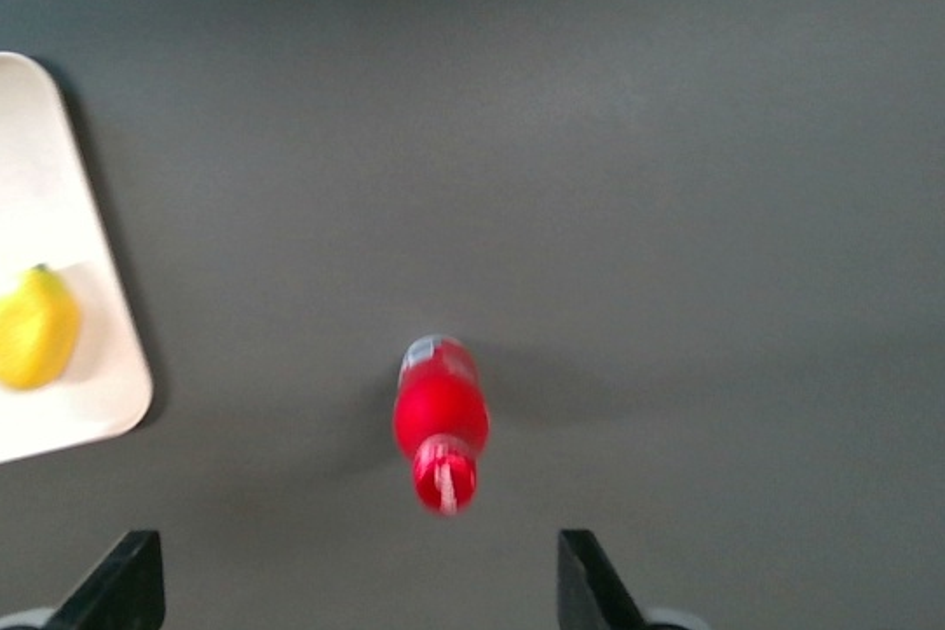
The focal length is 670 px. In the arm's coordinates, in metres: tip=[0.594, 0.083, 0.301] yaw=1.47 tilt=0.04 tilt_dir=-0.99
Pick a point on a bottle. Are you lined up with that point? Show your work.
Bottle: at (440, 405)
Going straight down, the gripper lands at: (395, 322)
Offset right in the image ≈ 0.025 m
Offset up in the image ≈ -0.019 m
Image right, in the arm's axes = (cos(yaw), sin(yaw)) = (cos(1.47), sin(1.47)) = (0.101, 0.995)
Image up, in the arm's axes = (-sin(yaw), cos(yaw)) = (-0.995, 0.101)
Move = offset right × image right + offset up × image up = 0.025 × (0.101, 0.995) + (-0.019) × (-0.995, 0.101) = (0.021, 0.023) m
Target = tip + move = (0.594, 0.083) + (0.021, 0.023) = (0.615, 0.106) m
Length of the move = √(0.021² + 0.023²) = 0.031 m
Lined up (within 0.02 m)? 0.031 ≥ 0.02, so no
